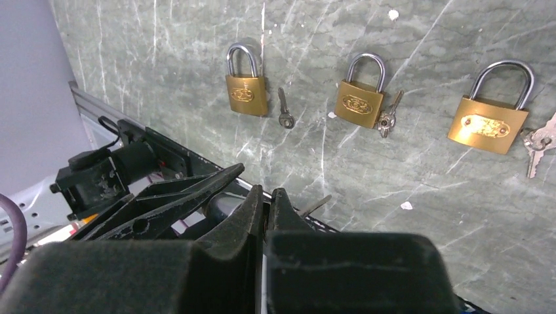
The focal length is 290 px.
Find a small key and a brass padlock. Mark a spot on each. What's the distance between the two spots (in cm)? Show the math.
Small key: pixel (286, 119), depth ≈ 29.7 cm
Brass padlock: pixel (246, 86), depth ≈ 29.1 cm
Gap across the image ≈ 5.3 cm
Depth gap = 29.7 - 29.1 = 0.6 cm
Straight-line distance = √(gap across the image² + depth gap²) = √(5.3² + 0.6²) = 5.3 cm
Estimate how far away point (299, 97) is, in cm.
27.7
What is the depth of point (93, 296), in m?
0.030
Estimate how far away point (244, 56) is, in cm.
29.7
